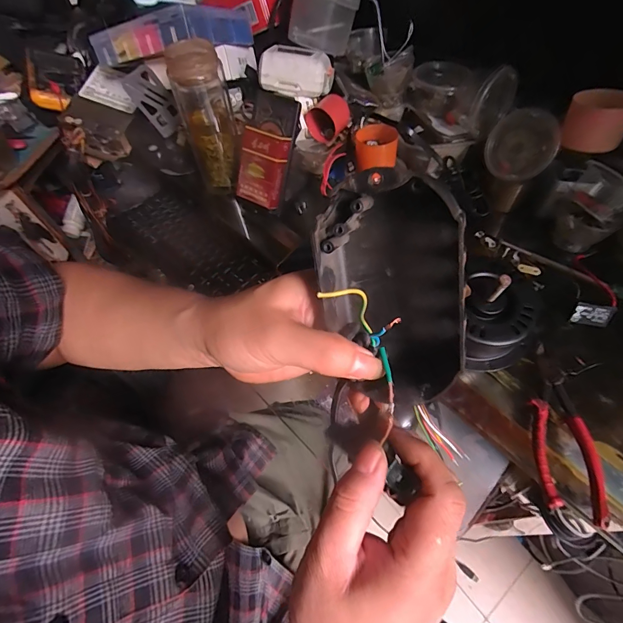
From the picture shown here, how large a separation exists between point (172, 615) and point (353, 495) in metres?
0.203

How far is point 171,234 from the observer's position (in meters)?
0.669

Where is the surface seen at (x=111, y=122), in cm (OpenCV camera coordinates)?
(-31.7, -30.0, 57.5)

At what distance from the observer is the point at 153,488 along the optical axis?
1.074 feet

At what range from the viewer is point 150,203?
69.6 centimetres

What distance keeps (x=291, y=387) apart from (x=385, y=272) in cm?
100.7

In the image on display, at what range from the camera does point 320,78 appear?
0.465m

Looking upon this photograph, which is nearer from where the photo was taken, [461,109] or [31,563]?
[31,563]

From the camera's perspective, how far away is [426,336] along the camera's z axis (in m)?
0.216

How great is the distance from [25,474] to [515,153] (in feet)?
1.836

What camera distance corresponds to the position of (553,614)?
913mm

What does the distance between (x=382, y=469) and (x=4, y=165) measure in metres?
0.739

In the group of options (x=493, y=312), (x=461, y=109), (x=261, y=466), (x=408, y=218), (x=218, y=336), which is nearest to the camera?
(x=408, y=218)

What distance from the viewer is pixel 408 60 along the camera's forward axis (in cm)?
47.4

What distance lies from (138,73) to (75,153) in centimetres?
16.9

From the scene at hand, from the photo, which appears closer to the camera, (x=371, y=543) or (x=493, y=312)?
(x=371, y=543)

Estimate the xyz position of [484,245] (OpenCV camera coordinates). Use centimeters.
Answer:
(21.8, -8.3, 45.6)

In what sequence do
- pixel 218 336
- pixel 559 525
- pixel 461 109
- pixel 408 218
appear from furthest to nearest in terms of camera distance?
pixel 461 109
pixel 559 525
pixel 218 336
pixel 408 218

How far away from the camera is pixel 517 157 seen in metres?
0.438

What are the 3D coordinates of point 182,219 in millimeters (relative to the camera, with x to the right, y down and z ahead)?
(-239, -170, 670)

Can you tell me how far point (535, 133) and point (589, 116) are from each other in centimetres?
5.3

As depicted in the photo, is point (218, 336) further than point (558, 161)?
No

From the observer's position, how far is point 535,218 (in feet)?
1.597
